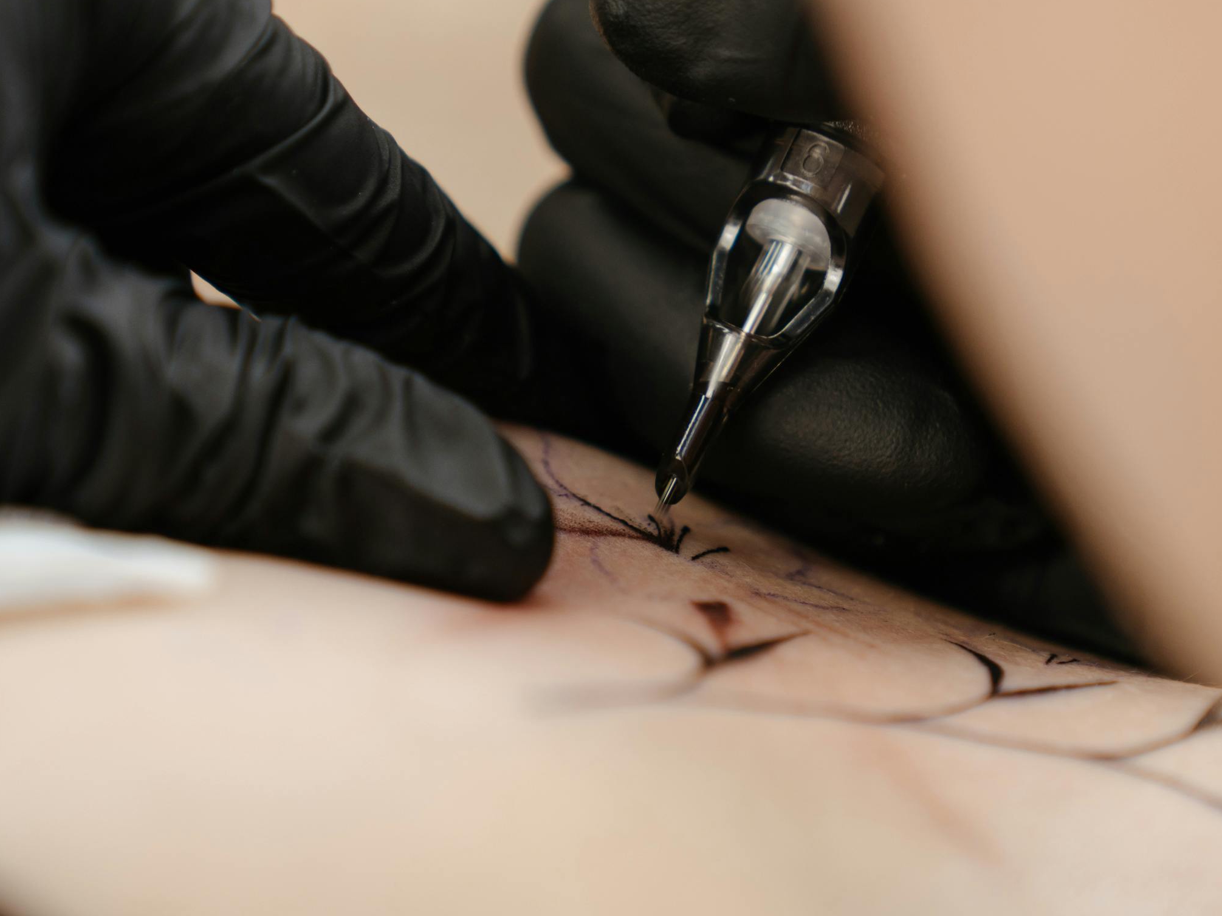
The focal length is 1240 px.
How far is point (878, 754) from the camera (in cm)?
7.8
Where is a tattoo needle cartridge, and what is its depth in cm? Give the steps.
Position in the image: (770, 279)
Edge pixels: (663, 503), (842, 130)
Apparent span = √((842 - 663)² + (503 - 130)²) = 414 px
True span ≈ 3.1 cm
Depth = focal length · true span / apparent span = 1240 · 3.1 / 414 = 9.3 cm
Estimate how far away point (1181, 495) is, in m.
0.08
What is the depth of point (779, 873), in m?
0.07
